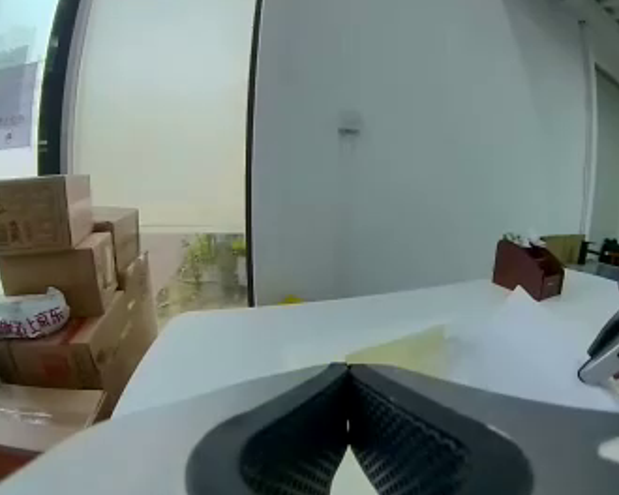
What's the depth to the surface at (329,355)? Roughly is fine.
It's roughly 16 inches from the lens.
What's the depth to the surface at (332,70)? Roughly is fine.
It's roughly 39 inches from the lens.
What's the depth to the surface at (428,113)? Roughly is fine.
It's roughly 44 inches from the lens.
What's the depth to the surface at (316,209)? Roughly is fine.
It's roughly 44 inches from the lens.
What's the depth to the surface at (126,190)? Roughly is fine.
It's roughly 48 inches from the lens.
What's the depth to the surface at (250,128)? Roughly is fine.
It's roughly 41 inches from the lens.
